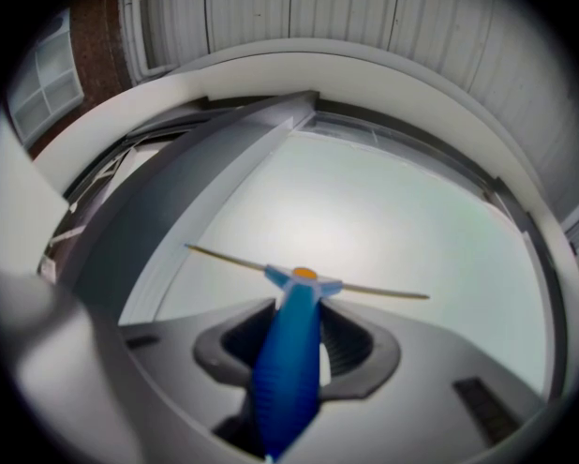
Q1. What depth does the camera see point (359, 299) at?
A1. Relative to the camera, point (359, 299) sits at a depth of 0.154 m.

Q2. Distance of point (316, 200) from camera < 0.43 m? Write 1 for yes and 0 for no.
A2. 1

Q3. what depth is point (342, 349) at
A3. The distance from the camera to point (342, 349) is 0.067 m.

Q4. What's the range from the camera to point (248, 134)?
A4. Point (248, 134) appears at a camera distance of 0.249 m.

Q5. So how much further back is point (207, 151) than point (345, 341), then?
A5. Point (207, 151) sits deeper in the scene than point (345, 341), by 0.110 m.

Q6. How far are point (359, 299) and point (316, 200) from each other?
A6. The direct distance between point (359, 299) and point (316, 200) works out to 0.181 m.

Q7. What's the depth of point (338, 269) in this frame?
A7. Point (338, 269) lies at roughly 0.183 m from the camera.

